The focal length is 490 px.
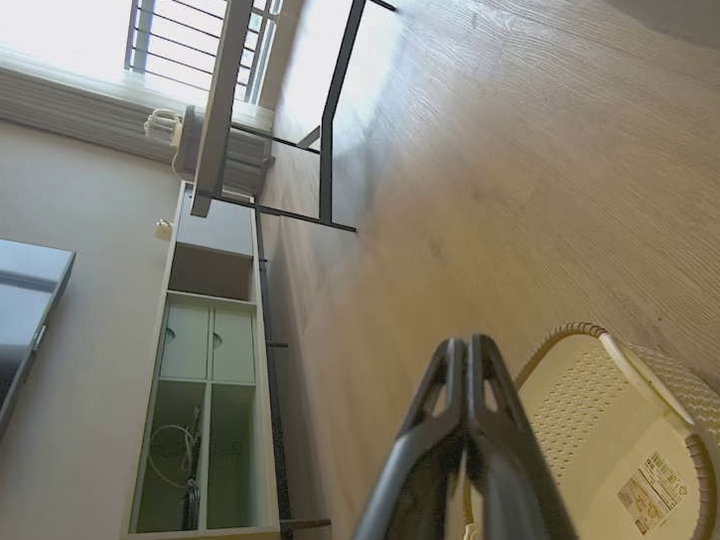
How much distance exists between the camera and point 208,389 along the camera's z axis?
1.67 metres

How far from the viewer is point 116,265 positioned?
2621 millimetres

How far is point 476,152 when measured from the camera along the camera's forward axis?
37.83 inches

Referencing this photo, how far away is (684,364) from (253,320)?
5.580 feet

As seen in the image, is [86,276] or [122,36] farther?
[122,36]

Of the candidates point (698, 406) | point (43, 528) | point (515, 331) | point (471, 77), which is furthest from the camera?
point (43, 528)

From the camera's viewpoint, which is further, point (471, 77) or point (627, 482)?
point (471, 77)

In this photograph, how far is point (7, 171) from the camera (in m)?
2.98

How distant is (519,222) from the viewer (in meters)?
0.78

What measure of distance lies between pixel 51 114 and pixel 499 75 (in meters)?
3.33

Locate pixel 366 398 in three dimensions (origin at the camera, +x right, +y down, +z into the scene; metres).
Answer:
(0.021, 0.329, 1.274)

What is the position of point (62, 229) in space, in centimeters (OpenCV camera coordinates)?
(-143.8, -19.7, 271.6)

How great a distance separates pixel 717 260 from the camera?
444 millimetres

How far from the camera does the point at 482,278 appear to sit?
862 millimetres

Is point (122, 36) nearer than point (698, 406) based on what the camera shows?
No

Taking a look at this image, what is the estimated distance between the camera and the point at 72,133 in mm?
3498

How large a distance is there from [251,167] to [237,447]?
2.12 meters

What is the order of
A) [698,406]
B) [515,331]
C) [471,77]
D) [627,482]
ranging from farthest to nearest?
[471,77] > [515,331] > [627,482] > [698,406]

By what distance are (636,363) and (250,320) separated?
1746 millimetres

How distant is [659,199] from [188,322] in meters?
1.67

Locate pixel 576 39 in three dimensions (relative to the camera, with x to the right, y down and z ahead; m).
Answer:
(0.337, -0.366, 0.721)

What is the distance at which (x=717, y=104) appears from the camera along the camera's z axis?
1.543 feet

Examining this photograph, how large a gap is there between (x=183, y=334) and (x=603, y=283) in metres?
1.55
